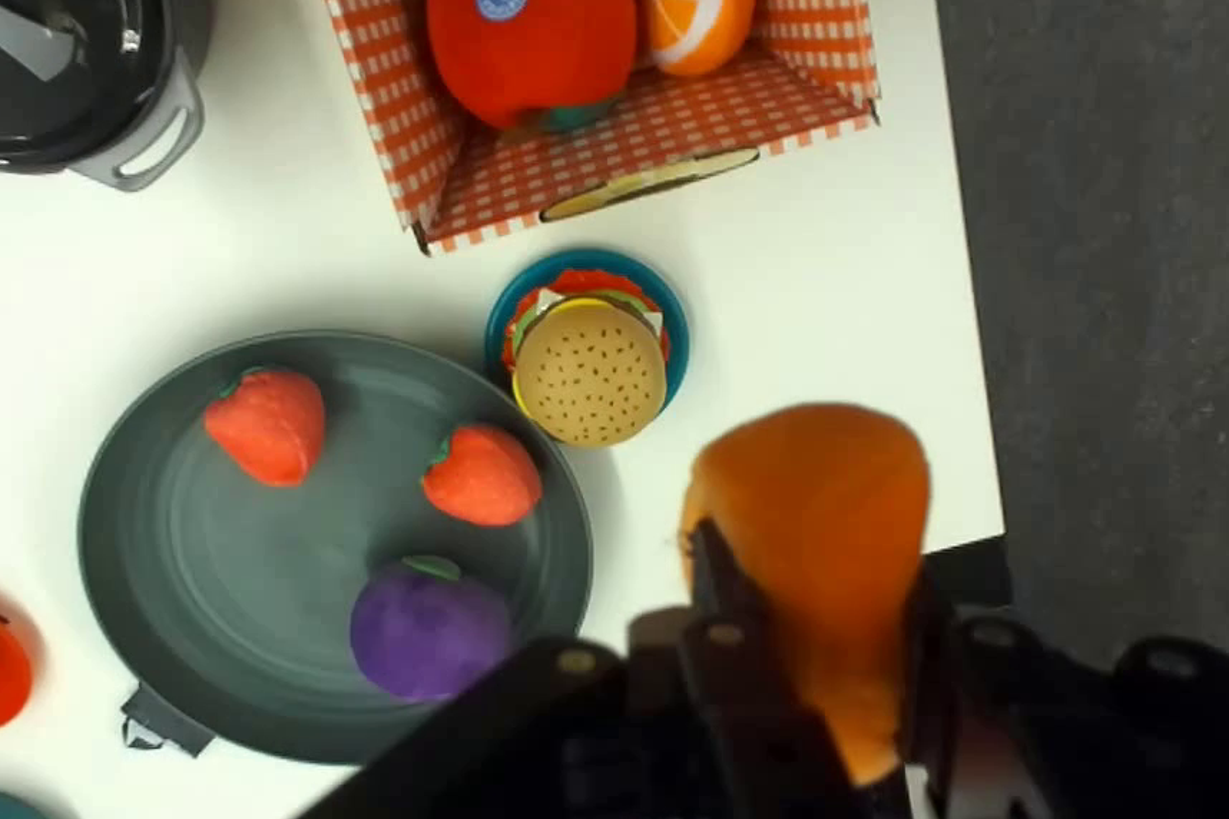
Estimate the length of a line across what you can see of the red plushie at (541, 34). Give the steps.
True size ~ 7.9 cm
Opposite edges: (429, 34), (638, 34)
Apparent size = 638 - 429 = 209 px
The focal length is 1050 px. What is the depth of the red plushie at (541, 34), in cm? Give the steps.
Depth = focal length * true size / apparent size = 1050 * 7.9 / 209 = 39.7 cm
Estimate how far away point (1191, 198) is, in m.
1.317
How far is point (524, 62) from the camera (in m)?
0.391
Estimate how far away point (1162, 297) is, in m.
1.372
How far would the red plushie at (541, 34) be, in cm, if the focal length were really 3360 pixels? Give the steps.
Depth = focal length * true size / apparent size = 3360 * 7.9 / 209 = 127.0 cm
